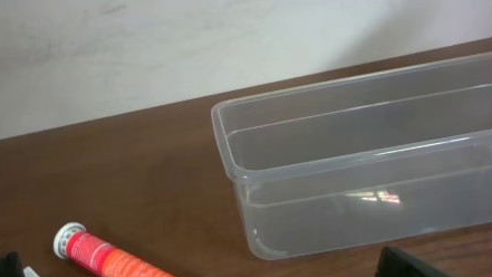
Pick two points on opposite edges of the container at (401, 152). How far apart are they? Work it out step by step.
Physical size ≈ 14.8 cm
Opposite edges: (382, 73), (411, 234)
Size in pixels = √((411 - 382)² + (234 - 73)²) = 164 px
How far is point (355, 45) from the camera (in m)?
0.629
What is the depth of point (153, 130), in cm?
54.9
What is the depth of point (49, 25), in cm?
54.8
